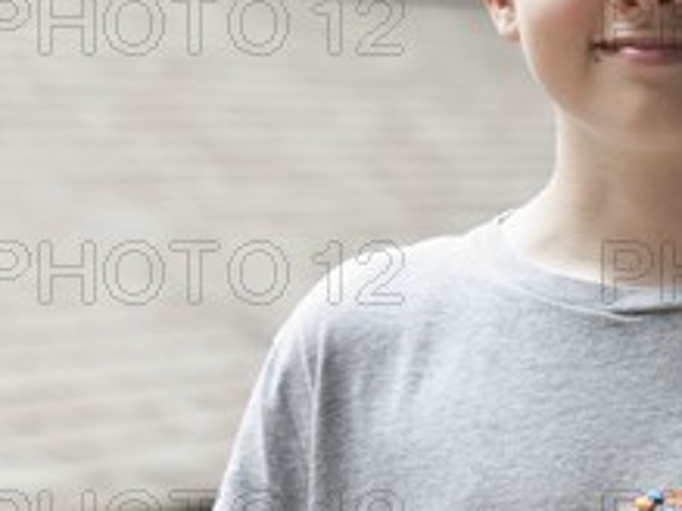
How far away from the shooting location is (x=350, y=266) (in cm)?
162

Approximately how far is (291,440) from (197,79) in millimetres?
7159

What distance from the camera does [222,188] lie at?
24.9 ft

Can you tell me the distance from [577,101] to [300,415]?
282 mm

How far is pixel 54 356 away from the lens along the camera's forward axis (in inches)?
232

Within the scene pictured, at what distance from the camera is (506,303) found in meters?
1.46

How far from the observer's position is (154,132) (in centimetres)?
781

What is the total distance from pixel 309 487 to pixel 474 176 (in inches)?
288

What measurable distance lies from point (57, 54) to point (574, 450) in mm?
7128

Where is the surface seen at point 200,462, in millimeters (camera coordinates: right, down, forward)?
(-342, 503, 5568)

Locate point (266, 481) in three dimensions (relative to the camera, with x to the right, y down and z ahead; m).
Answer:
(-0.05, 0.15, 1.50)

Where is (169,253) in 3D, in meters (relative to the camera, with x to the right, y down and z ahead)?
(-0.52, 0.00, 6.93)

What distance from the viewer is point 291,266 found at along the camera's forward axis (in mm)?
7199

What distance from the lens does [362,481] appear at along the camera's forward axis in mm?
1469

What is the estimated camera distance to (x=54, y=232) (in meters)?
6.76

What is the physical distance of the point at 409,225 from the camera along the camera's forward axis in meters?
7.91
